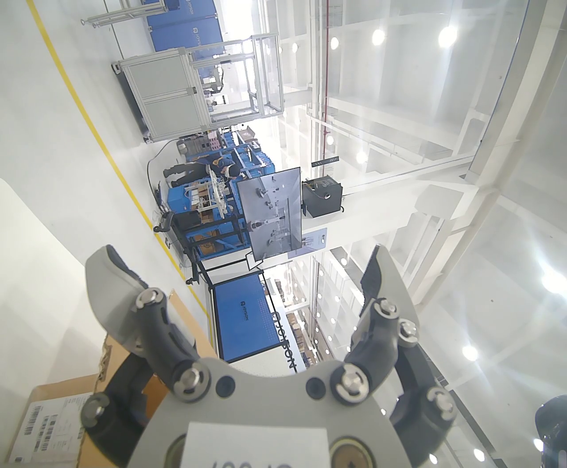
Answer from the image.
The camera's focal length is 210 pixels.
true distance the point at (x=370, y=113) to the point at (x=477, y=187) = 4.77 metres.
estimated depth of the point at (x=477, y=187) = 3.68 metres.
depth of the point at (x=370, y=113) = 7.06 metres.
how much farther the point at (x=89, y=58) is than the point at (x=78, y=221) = 0.51 metres.
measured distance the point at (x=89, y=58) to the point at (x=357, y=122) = 8.55 metres.
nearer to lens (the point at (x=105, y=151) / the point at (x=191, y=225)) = The point at (x=105, y=151).
